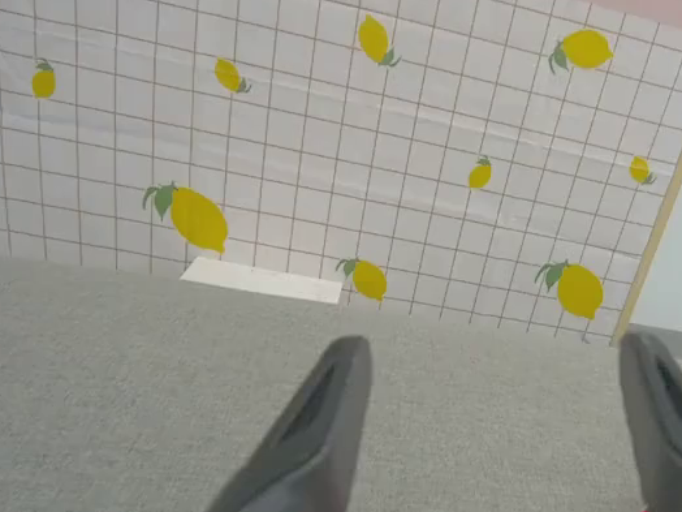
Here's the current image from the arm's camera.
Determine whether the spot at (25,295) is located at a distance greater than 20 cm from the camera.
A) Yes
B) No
A

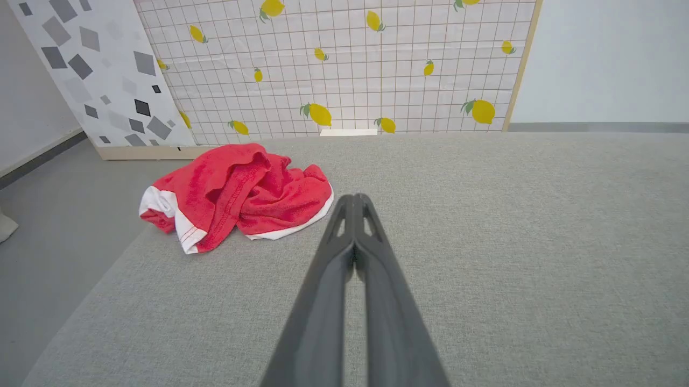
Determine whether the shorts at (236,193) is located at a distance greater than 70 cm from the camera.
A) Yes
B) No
B

